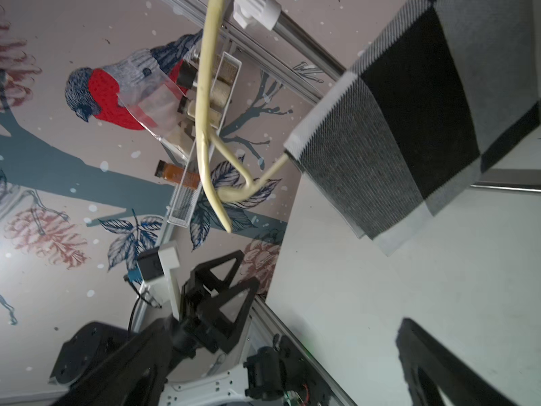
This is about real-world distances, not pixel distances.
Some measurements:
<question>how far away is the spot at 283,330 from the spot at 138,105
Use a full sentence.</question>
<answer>Between the spot at 138,105 and the spot at 283,330, the distance is 670 millimetres.</answer>
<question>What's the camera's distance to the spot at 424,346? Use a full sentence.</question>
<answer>From the look of it, the spot at 424,346 is 75 millimetres from the camera.</answer>
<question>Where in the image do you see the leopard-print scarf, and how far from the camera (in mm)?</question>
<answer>I can't answer that: there isn't a leopard-print scarf in the photo.</answer>
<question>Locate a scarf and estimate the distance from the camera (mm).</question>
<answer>395,134, 208 millimetres</answer>
